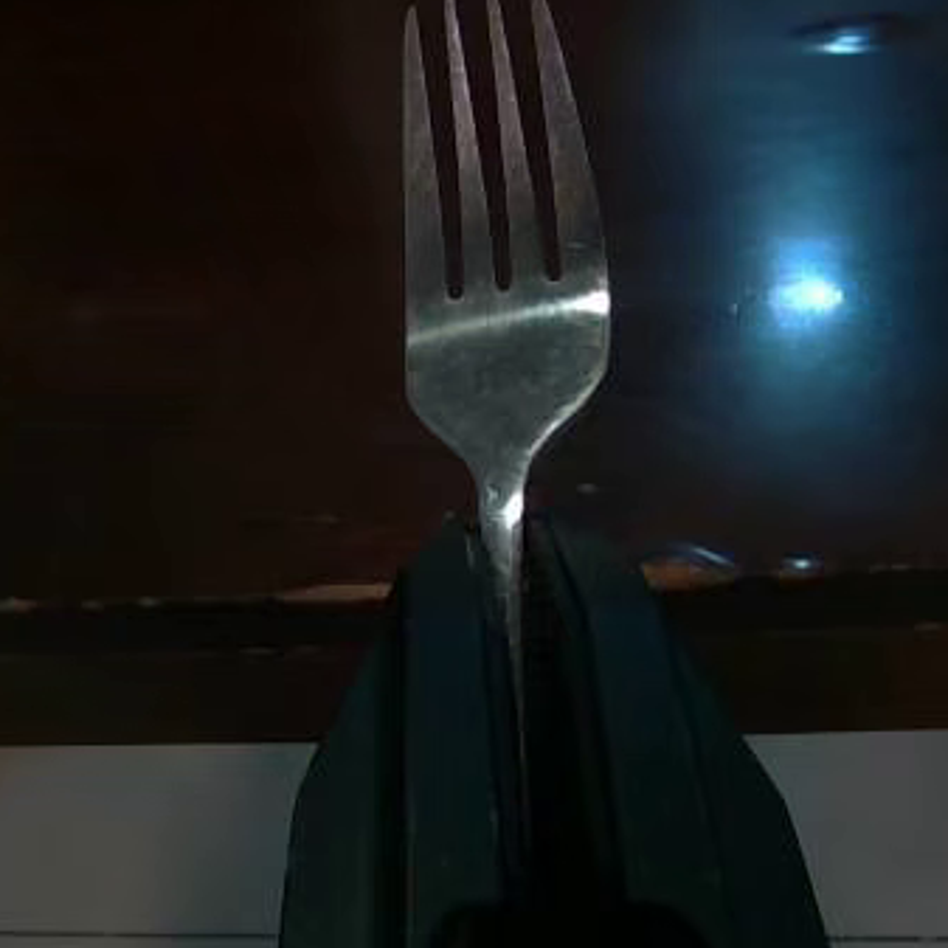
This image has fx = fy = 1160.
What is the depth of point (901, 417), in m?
0.235
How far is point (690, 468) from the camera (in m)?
0.220
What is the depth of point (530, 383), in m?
0.120
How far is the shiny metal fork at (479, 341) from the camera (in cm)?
12.8
